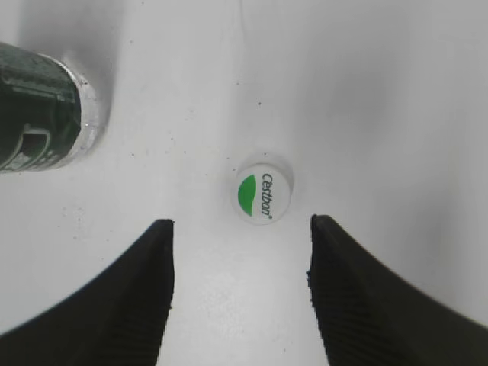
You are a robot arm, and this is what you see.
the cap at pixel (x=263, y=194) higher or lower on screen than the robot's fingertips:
higher
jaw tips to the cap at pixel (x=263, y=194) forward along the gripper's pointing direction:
6.5 cm
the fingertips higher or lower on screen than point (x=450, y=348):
higher
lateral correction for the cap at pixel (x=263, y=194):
right
